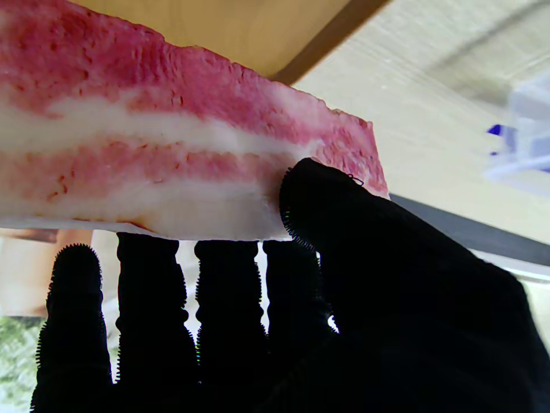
Could you tell me how far apart pixel (164, 114) and pixel (171, 183) really are? A rough figure will do. Say it as you would aloud. Answer: twenty-one millimetres
Would you say pixel (164, 114) is behind pixel (486, 155), depth-wise, from the camera's view? Reply YES or NO. Answer: NO
In terms of depth, which comes first from the camera: pixel (163, 113) or pixel (468, 233)? Answer: pixel (163, 113)
What's the range from the camera to pixel (171, 183)? A rough figure will do. Say it as you would aloud. Answer: ninety millimetres
At what distance from the camera does pixel (509, 205) appear? A rough figure will do. Say it as you would aloud. Answer: five hundred eighty-eight millimetres
